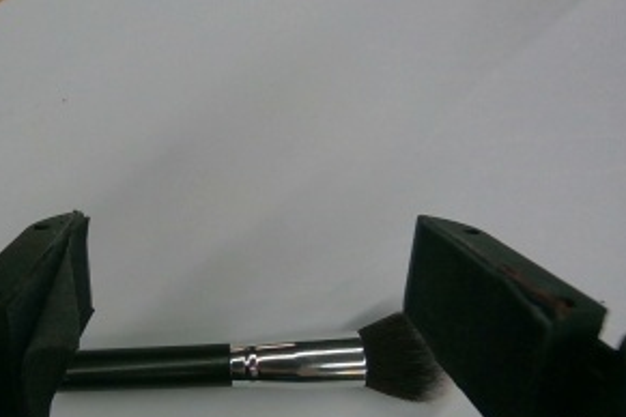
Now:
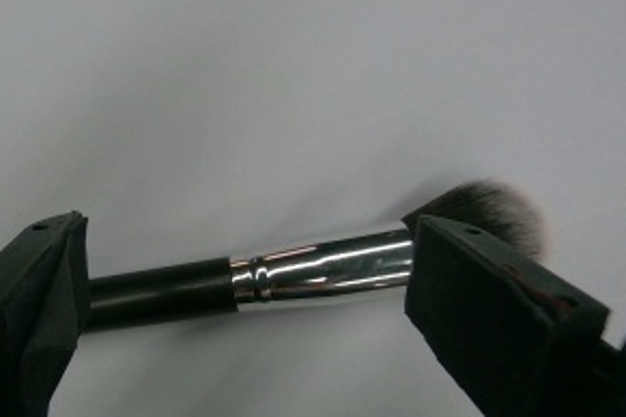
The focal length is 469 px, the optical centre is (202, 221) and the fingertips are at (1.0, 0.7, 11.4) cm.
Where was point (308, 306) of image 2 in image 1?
[285, 388]
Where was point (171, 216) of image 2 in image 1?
[186, 309]
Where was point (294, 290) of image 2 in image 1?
[275, 373]
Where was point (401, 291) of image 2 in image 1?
[355, 384]
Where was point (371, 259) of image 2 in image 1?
[333, 357]
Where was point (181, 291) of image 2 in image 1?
[188, 365]
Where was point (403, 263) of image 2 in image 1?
[355, 364]
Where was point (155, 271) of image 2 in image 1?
[168, 348]
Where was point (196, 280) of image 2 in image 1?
[202, 358]
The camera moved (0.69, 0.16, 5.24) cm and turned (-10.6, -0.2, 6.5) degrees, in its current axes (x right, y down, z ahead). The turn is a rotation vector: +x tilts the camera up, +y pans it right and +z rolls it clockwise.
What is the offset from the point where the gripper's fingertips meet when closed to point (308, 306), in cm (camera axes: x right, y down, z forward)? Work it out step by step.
Match in image 1: (285, 388)
Lens distortion: small
With the camera's turn undone = (285, 388) rotated by (10.6, 0.2, -6.5) degrees = (296, 286)
Parallax in y = 286 - 306 = -20 px
Pixels from centre = 286 - 221 = 65 px
Depth = (focal length * move down - pixels from centre * move ahead) / parallax = (469 * 0.16 - 65 * 5.24) / (-20) = (75.04 - 340.6) / (-20) = -265.56 / (-20) = 13.3 cm
Right of the camera = (x - centre x) * depth / focal length = (308 - 202) * 13.3 / 469 = 3.0 cm
Down from the camera = (y - centre y) * depth / focal length = (306 - 221) * 13.3 / 469 = 2.4 cm
Offset = (right, down, depth) - fingertips = (3.0, 2.4, 13.3) - (1.0, 0.7, 11.4) = (2.0, 1.7, 1.9) cm
If I closed now, would that point be between the fingertips? no
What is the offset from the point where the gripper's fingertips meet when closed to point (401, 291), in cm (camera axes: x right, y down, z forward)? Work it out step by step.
Match in image 1: (355, 384)
Lens distortion: small
With the camera's turn undone = (355, 384) rotated by (10.6, 0.2, -6.5) degrees = (362, 275)
Parallax in x = 362 - 401 = -39 px
Pixels from centre = 362 - 202 = 160 px
Depth = (focal length * move right - pixels from centre * move ahead) / parallax = (469 * 0.69 - 160 * 5.24) / (-39) = (323.61 - 838.4) / (-39) = -514.79 / (-39) = 13.2 cm
Right of the camera = (x - centre x) * depth / focal length = (401 - 202) * 13.2 / 469 = 5.6 cm
Down from the camera = (y - centre y) * depth / focal length = (291 - 221) * 13.2 / 469 = 2.0 cm
Offset = (right, down, depth) - fingertips = (5.6, 2.0, 13.2) - (1.0, 0.7, 11.4) = (4.6, 1.3, 1.8) cm
If I closed now, would that point be between the fingertips? maybe
